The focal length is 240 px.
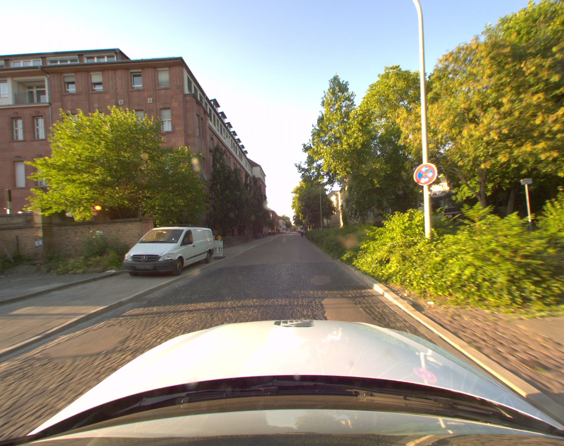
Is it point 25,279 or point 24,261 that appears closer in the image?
point 25,279

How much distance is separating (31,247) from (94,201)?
4541mm

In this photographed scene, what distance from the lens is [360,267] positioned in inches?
320

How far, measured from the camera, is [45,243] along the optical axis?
11.9 metres

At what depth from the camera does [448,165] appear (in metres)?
12.5

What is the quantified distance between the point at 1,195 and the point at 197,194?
976 inches

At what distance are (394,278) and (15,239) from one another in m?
17.1

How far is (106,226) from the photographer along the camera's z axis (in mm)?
11824

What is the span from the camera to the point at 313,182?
75.7 feet

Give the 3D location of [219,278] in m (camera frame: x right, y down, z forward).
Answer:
(-2.41, 2.09, 9.34)

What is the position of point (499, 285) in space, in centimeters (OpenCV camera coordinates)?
(399, 112, 423)

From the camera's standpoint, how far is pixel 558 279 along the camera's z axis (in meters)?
4.03

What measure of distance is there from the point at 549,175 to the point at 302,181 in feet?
58.7

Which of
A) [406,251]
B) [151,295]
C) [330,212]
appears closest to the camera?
[406,251]

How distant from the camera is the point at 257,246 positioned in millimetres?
27863

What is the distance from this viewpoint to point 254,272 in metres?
9.96

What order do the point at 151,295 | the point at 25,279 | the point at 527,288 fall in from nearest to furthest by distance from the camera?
the point at 527,288 → the point at 151,295 → the point at 25,279

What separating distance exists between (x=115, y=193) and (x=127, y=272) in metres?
7.21

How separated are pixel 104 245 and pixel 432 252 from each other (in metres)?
12.7

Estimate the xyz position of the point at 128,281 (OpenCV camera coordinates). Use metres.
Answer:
(-5.63, 2.11, 9.00)

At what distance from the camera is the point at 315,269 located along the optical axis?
988 centimetres

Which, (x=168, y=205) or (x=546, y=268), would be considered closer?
(x=546, y=268)
